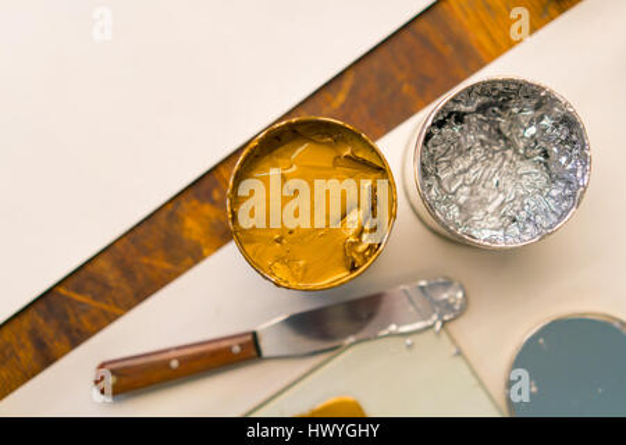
- What's the biggest dimension of the wooden handle of palette knife (centimeters)? Spell it out.
- Ten centimetres
- Estimate the wooden handle of palette knife's real width, not how big it looks in the image. Measure in centimeters. Spell it out.
- Two centimetres
- Is the rim of metal tin at [419, 164]'s width under 6 centimetres? Write 1 for yes and 0 for no.
- 0
- Give me the width of the open tin can of silver ink at [498, 163], please. Measure in centimeters. Spell it out.
- Ten centimetres
- the depth at the gold oil-based ink at [310, 203] (centimeters)? Spell it out.
- Thirty-nine centimetres
